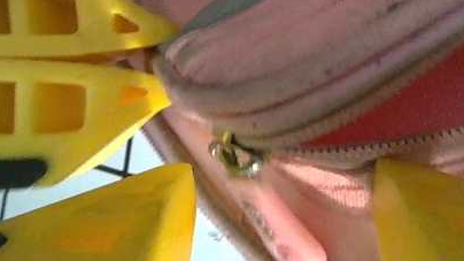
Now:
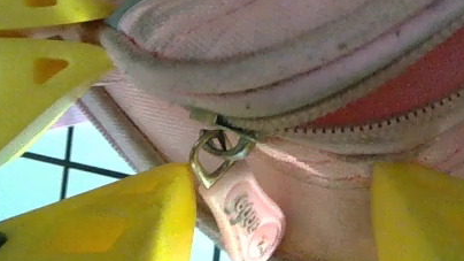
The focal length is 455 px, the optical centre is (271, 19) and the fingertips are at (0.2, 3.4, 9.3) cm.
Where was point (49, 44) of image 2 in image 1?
[131, 73]
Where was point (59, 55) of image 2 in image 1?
[138, 84]
